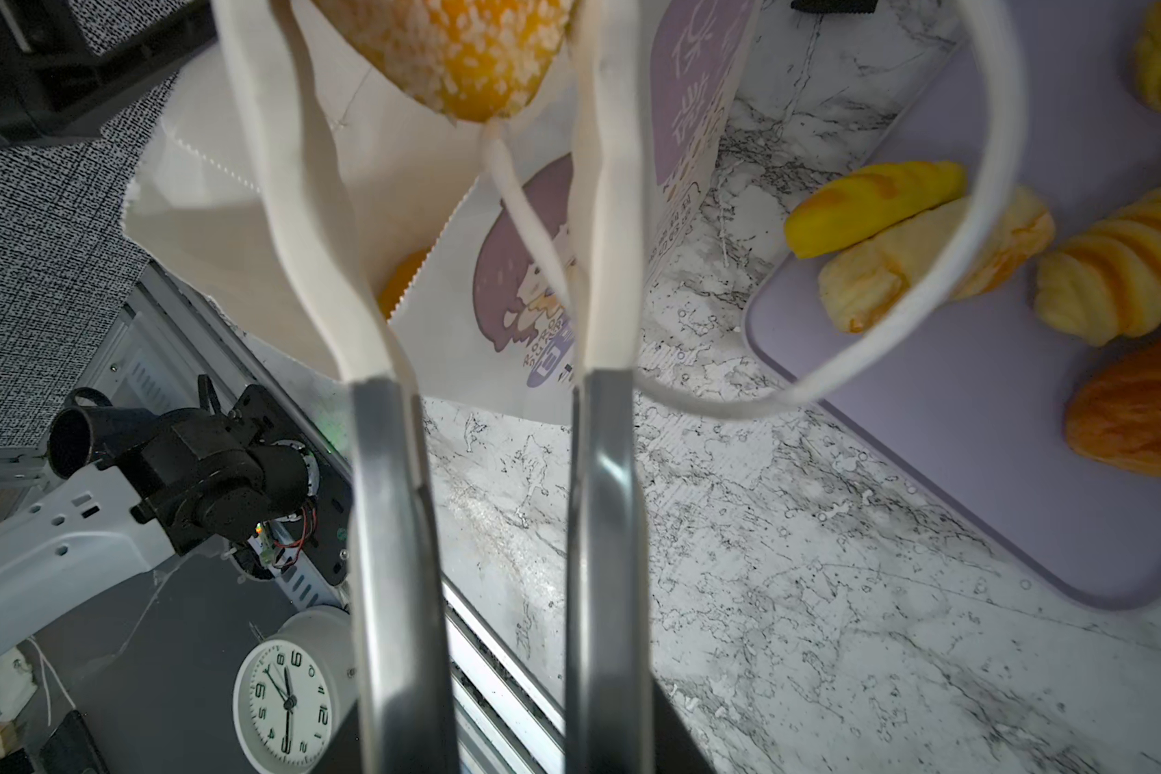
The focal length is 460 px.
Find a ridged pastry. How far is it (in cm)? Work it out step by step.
Pixel: (860, 203)
Opposite edges: (785, 238), (953, 163)
Apparent size = √((953 − 785)² + (238 − 163)²) = 184 px
True size ≈ 11.3 cm
Depth = focal length × true size ÷ apparent size = 460 × 11.3 ÷ 184 = 28.2 cm
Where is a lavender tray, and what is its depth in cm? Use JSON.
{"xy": [955, 406], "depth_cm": 29.9}
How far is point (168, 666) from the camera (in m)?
0.468
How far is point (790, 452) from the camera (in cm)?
32.8
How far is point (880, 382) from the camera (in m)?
0.313
